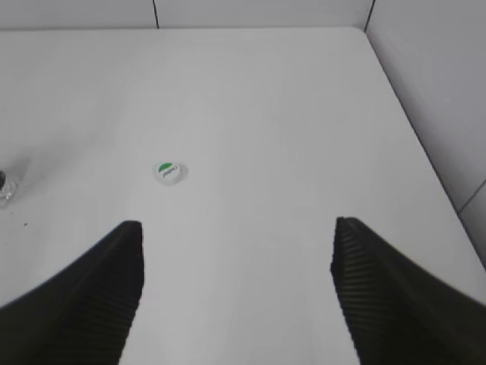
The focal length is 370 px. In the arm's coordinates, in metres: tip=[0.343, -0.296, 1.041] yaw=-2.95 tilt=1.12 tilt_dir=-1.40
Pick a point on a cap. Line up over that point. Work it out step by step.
Cap: at (170, 172)
Where the gripper would land: below the picture
Offset right in the picture: about -0.069 m
Offset up in the picture: about 0.241 m
Picture right, in the arm's axes = (cos(yaw), sin(yaw)) = (cos(-2.95), sin(-2.95)) = (-0.982, -0.190)
Picture up, in the arm's axes = (-sin(yaw), cos(yaw)) = (0.190, -0.982)
Move = offset right * picture right + offset up * picture up = -0.069 * (-0.982, -0.190) + 0.241 * (0.190, -0.982) = (0.114, -0.224) m
Target = tip + move = (0.343, -0.296) + (0.114, -0.224) = (0.457, -0.520) m
Length of the move = sqrt(0.114^2 + (-0.224)^2) = 0.251 m
Lined up before moving (within 0.02 m)? 0.251 >= 0.02, so no
